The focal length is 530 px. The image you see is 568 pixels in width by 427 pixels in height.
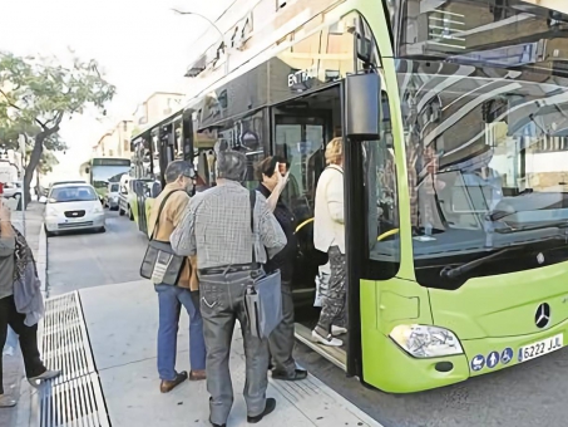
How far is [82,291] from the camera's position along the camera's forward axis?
7.93 metres

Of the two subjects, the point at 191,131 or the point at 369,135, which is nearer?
the point at 369,135

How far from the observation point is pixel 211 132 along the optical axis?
274 inches

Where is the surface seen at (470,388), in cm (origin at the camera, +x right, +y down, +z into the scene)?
(146, 137, 405)

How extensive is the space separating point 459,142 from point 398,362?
1.54 m

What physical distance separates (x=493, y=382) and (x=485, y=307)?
118 centimetres

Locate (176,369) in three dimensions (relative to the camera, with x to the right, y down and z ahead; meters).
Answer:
(-0.91, 1.32, 4.49)

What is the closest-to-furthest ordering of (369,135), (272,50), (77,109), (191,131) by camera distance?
(369,135)
(272,50)
(191,131)
(77,109)

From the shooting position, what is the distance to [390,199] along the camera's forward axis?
331 centimetres

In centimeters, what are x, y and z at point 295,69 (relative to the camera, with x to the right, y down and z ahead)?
(10, -121, 443)

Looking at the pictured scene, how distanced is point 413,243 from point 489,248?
1.91 feet

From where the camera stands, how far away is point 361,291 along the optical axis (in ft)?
11.6

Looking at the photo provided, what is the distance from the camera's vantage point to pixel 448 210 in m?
3.43

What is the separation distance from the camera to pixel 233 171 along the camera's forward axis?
3.36 m

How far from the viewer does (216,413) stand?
342cm

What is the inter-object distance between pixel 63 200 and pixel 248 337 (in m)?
14.1

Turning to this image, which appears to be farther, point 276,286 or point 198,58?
point 198,58

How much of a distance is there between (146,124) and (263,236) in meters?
10.9

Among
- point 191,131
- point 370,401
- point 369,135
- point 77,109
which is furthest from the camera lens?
point 77,109

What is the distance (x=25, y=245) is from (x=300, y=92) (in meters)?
2.46

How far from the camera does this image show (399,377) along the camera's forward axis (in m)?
3.33

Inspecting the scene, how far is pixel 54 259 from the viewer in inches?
456

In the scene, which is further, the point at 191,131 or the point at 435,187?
the point at 191,131
